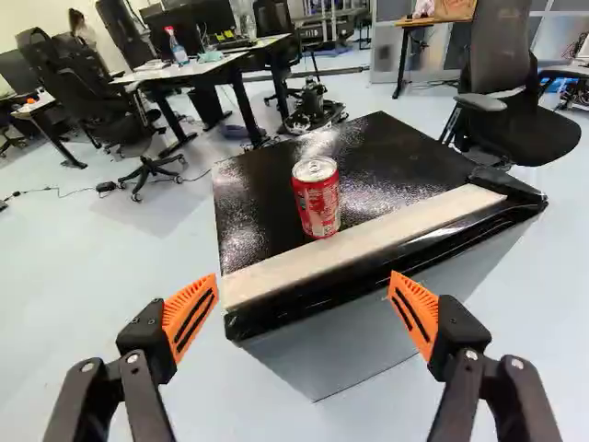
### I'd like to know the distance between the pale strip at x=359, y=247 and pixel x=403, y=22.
roughly 299 cm

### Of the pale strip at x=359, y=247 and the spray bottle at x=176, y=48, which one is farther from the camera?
the spray bottle

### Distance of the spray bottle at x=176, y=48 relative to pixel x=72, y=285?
roughly 185 cm

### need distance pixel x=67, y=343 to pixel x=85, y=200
roughly 164 cm

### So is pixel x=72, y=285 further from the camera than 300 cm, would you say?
nope

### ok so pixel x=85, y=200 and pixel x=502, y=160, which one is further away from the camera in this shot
pixel x=85, y=200

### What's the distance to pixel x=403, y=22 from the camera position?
roughly 218 cm

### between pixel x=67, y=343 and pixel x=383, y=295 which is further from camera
pixel x=67, y=343

